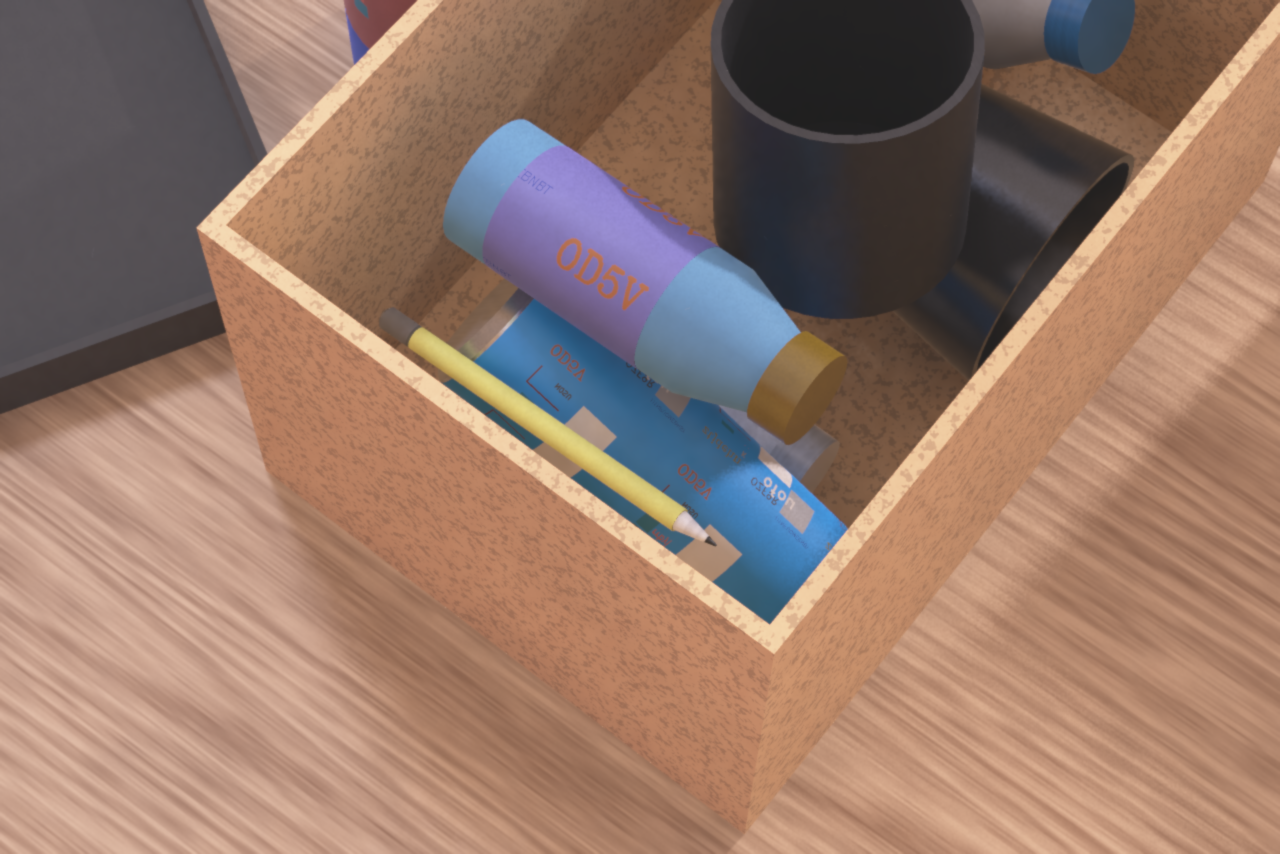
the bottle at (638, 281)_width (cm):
4.1
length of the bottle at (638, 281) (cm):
12.5
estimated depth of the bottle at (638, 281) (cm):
77.5
